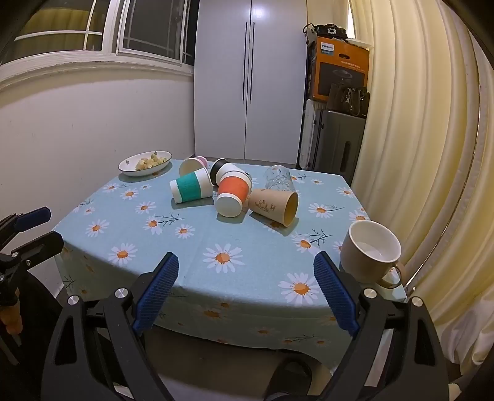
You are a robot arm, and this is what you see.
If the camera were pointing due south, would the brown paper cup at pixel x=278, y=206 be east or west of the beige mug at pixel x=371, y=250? east
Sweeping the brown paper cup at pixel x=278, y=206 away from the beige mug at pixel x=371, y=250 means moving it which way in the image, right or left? left
